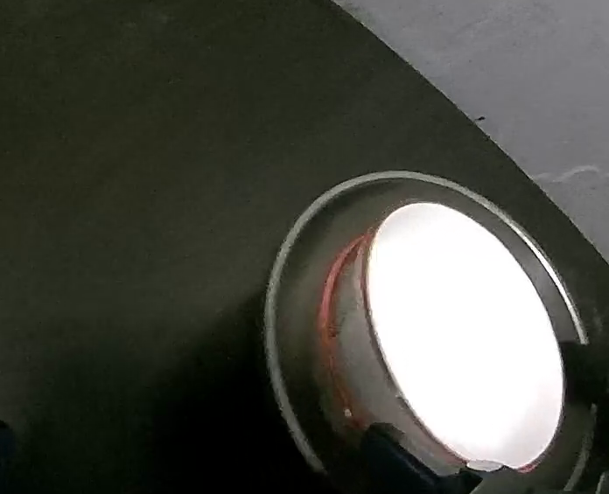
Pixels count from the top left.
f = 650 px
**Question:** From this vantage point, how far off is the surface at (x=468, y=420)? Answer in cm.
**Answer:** That's 17.9 centimeters.

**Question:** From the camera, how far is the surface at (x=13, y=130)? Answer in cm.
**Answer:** Looks like 22.9 centimeters.

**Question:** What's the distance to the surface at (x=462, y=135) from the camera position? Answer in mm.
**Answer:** I'd estimate 334 millimeters.

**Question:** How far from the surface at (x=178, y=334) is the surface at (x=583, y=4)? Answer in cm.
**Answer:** Close to 23.4 centimeters.

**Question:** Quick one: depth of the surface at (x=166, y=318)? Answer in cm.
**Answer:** It's about 22.0 centimeters away.

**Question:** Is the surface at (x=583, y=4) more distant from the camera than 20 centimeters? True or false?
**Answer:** true

